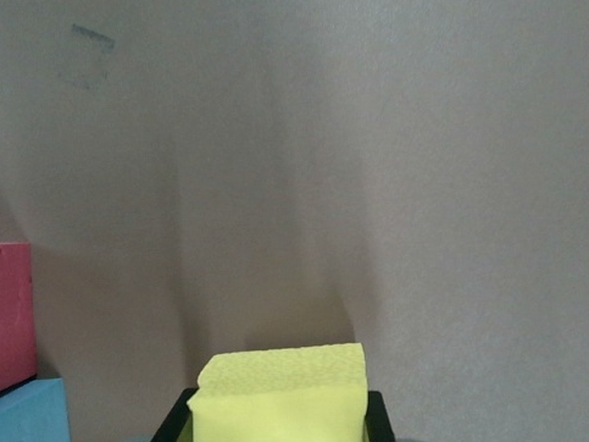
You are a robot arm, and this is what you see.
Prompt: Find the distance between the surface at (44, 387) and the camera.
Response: 19.6 centimeters

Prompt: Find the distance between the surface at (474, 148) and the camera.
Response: 19.7 centimeters

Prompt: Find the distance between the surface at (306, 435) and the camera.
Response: 13.5 centimeters

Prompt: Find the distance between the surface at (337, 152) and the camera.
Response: 20.1 centimeters

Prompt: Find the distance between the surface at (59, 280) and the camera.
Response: 20.9 centimeters

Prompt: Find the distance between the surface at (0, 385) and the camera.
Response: 18.4 centimeters

